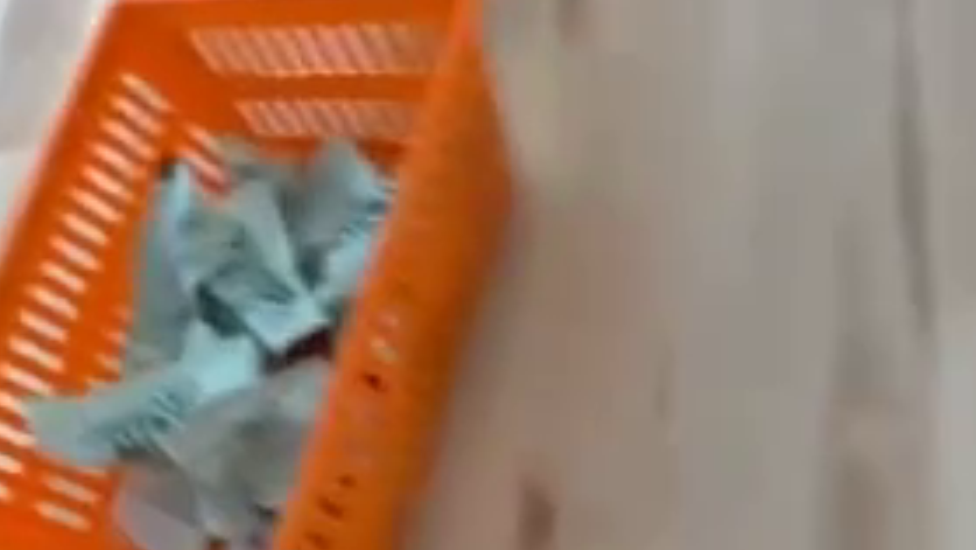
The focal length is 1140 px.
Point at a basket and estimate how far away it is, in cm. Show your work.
Position in the image: (278, 64)
Edges: (26, 206), (457, 350)
Size in pixels = √((457 - 26)² + (350 - 206)²) = 454 px
Physical size ≈ 11.4 cm
Depth = focal length · physical size / size in pixels = 1140 · 11.4 / 454 = 28.6 cm
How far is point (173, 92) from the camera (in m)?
0.31
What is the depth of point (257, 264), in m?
0.28
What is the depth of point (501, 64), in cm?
30.4
